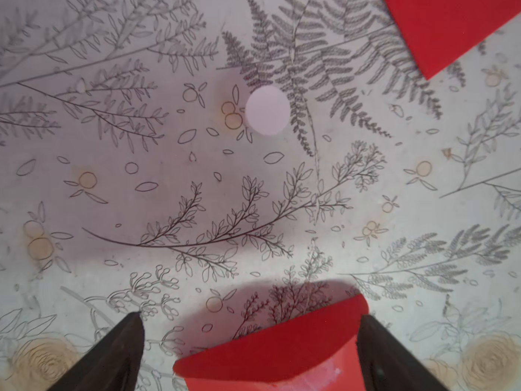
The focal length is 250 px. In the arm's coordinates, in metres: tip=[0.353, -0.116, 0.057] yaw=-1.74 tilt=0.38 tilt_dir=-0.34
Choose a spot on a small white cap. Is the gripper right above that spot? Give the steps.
Small white cap: pixel (266, 105)
Where the gripper would land: (251, 272)
Error right in the picture: about 0.004 m
Error up in the picture: about 0.078 m
Picture right, in the arm's axes = (cos(yaw), sin(yaw)) = (cos(-1.74), sin(-1.74)) = (-0.168, -0.986)
Picture up, in the arm's axes = (-sin(yaw), cos(yaw)) = (0.986, -0.168)
Move = error right * picture right + error up * picture up = 0.004 * (-0.168, -0.986) + 0.078 * (0.986, -0.168) = (0.076, -0.017) m
New position = tip + move = (0.353, -0.116) + (0.076, -0.017) = (0.429, -0.133) m
Distance to move = sqrt(0.076^2 + (-0.017)^2) = 0.078 m
Lined up (within 0.02 m)? 0.078 >= 0.02, so no
